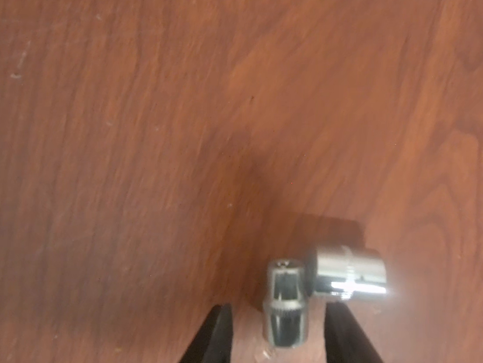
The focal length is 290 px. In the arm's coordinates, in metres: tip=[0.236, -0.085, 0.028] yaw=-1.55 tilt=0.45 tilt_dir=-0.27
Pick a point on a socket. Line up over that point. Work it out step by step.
Socket: pixel (286, 303)
Where the gripper would land: (280, 304)
Error right in the image ~ 0.002 m
Error up in the image ~ 0.000 m
Image right, in the arm's axes = (cos(yaw), sin(yaw)) = (cos(-1.55), sin(-1.55)) = (0.021, -1.000)
Image up, in the arm's axes = (-sin(yaw), cos(yaw)) = (1.000, 0.021)
Move = error right * image right + error up * image up = 0.002 * (0.021, -1.000) + 0.000 * (1.000, 0.021) = (0.000, -0.002) m
Goal = tip + move = (0.236, -0.085) + (0.000, -0.002) = (0.236, -0.087) m
Length of the move = sqrt(0.000**2 + (-0.002)**2) = 0.002 m
Lined up before the move (within 0.02 m)? 0.002 < 0.02, so yes
